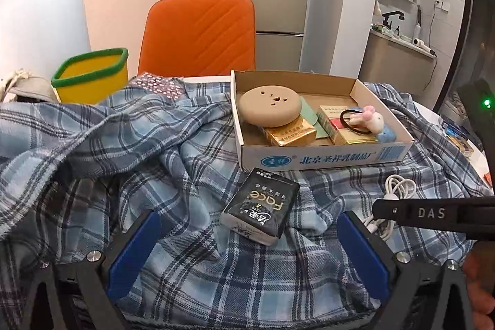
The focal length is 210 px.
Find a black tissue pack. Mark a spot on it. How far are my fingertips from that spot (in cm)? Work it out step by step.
Where the fingertips would meet: pixel (246, 205), depth: about 13.1 cm
Black tissue pack: pixel (262, 206), depth: about 16.1 cm
Forward = object depth - fingertip depth = 16.1 - 13.1 = 3.0 cm
Right of the fingertips: about 1.2 cm
Down from the fingertips: about 0.9 cm
Straight-line distance = sqrt(forward^2 + right^2 + down^2) = sqrt(3.0^2 + 1.2^2 + 0.9^2) = 3.4 cm
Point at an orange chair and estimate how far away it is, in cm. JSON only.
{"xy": [198, 35], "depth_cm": 53.5}
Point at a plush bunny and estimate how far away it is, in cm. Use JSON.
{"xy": [371, 120], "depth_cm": 23.6}
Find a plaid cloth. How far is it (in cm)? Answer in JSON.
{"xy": [111, 161], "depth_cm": 14.6}
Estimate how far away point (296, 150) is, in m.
0.205
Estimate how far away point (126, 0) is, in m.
0.993
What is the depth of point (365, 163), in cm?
23.3
